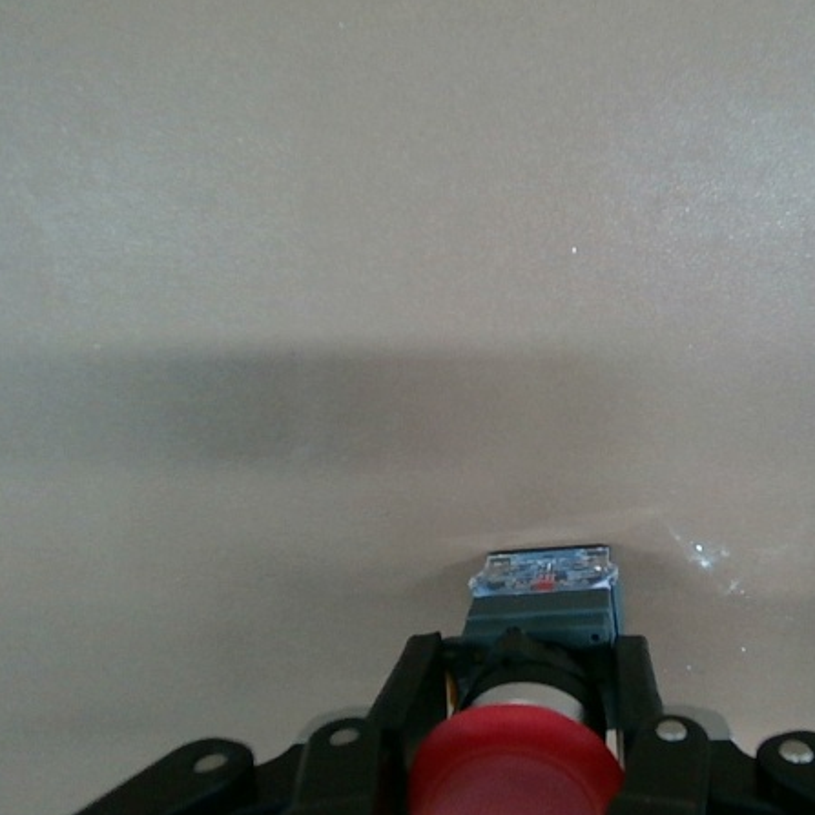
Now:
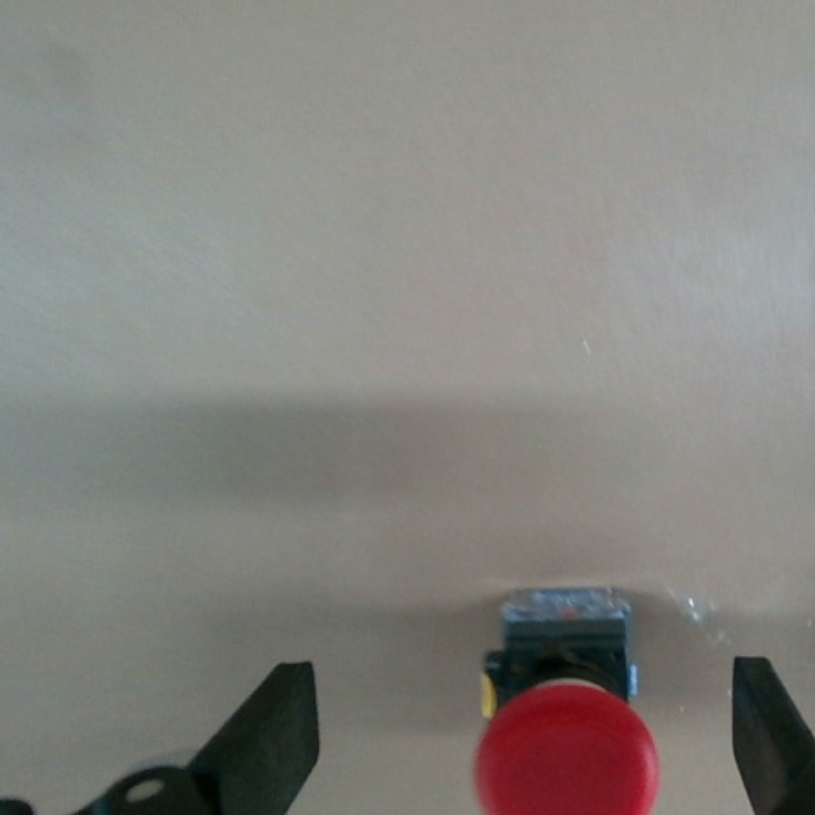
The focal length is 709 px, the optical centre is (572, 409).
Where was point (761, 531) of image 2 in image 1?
[780, 464]
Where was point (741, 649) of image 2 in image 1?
[756, 600]
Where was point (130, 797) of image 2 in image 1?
on the gripper
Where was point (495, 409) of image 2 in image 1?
[465, 324]
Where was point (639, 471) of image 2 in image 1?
[636, 395]
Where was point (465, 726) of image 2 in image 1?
hidden
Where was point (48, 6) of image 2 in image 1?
out of view
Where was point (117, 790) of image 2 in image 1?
on the gripper
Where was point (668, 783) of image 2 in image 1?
hidden
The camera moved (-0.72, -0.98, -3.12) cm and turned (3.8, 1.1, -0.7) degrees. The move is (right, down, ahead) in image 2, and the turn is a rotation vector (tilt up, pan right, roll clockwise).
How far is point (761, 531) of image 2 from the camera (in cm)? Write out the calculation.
In image 1: (780, 464)
Lens distortion: small
Corrected for the turn = (780, 464) rotated by (-3.8, -1.1, 0.7) degrees = (766, 514)
Shift in y = 514 - 531 = -17 px
Pixels from centre = 514 - 409 = 105 px
Depth = (focal length · move down - pixels from centre · move ahead) / shift = (709 · (-0.98) - 105 · (-3.12)) / (-17) = (-694.82 - (-327.6)) / (-17) = -367.22 / (-17) = 21.6 cm
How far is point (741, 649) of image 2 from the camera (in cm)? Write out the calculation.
In image 1: (756, 600)
Lens distortion: small
Corrected for the turn = (756, 600) rotated by (-3.8, -1.1, 0.7) degrees = (742, 653)
Shift in y = 653 - 649 = 4 px, too small to triangulate
Depth ≈ 21.8 cm
